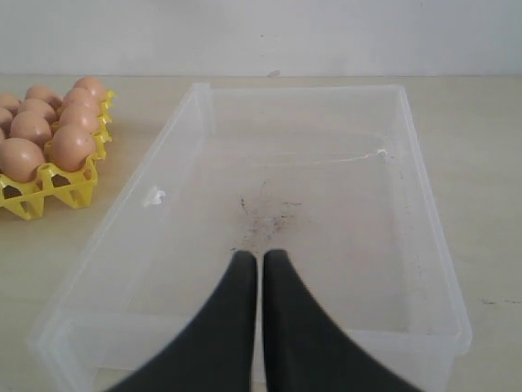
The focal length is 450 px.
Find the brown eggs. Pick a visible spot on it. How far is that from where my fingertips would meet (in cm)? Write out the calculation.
Where the fingertips would meet: at (262, 280), depth: about 12.0 cm
Brown eggs: at (71, 146), depth: about 47.0 cm
Forward = object depth - fingertip depth = 47.0 - 12.0 = 35.0 cm
Right of the fingertips: about -20.0 cm
Down from the fingertips: about -4.6 cm
Straight-line distance = sqrt(forward^2 + right^2 + down^2) = sqrt(35.0^2 + (-20.0)^2 + (-4.6)^2) = 40.6 cm
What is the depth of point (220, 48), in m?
0.703
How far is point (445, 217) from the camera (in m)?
0.396
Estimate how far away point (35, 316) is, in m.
0.354
